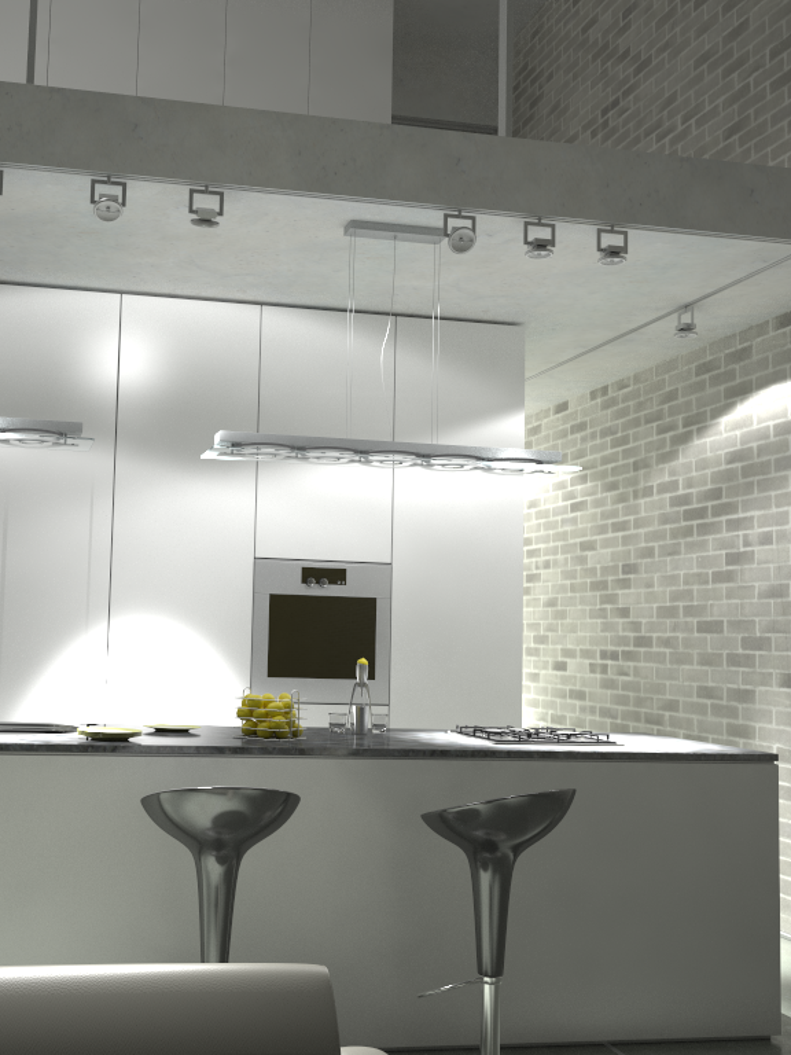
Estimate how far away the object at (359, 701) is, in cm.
464.9
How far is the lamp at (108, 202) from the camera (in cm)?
444.3
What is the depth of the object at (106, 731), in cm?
406.4
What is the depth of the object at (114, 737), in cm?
406.2
